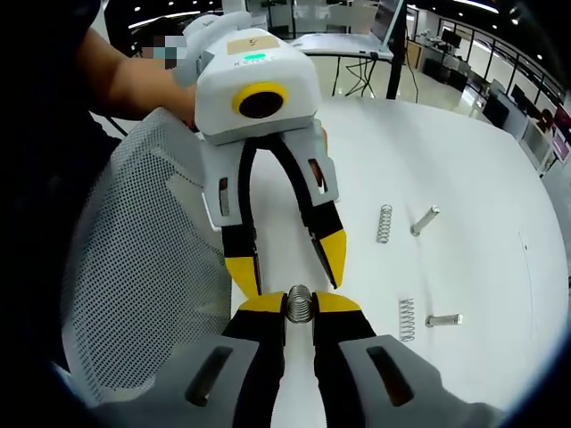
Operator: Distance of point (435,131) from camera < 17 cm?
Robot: no
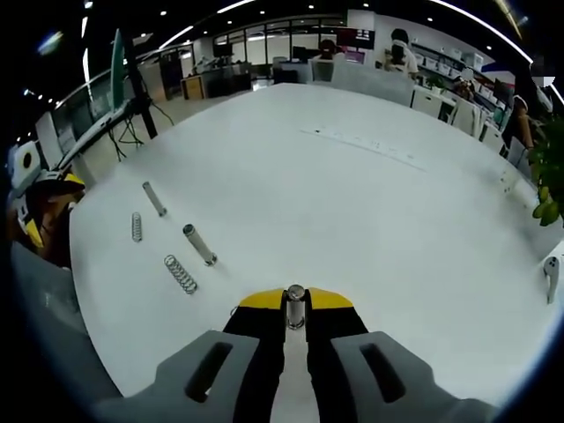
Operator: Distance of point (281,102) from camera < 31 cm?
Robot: no
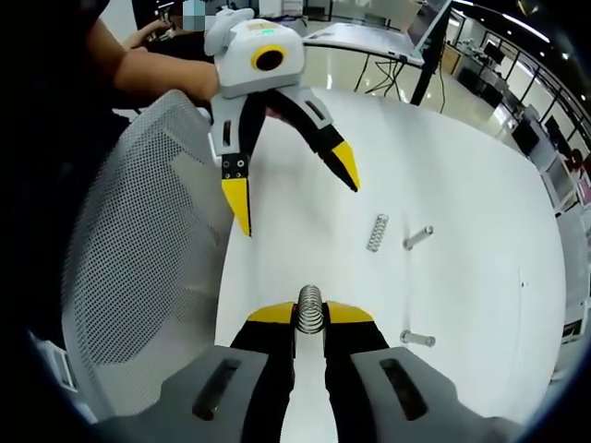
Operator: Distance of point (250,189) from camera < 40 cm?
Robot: yes
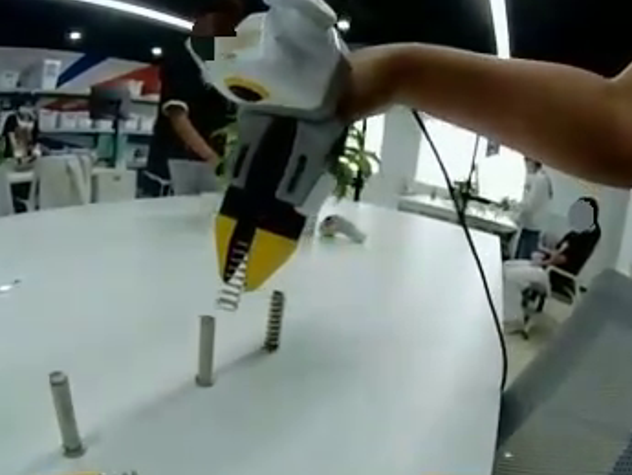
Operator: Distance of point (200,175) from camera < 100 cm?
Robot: no
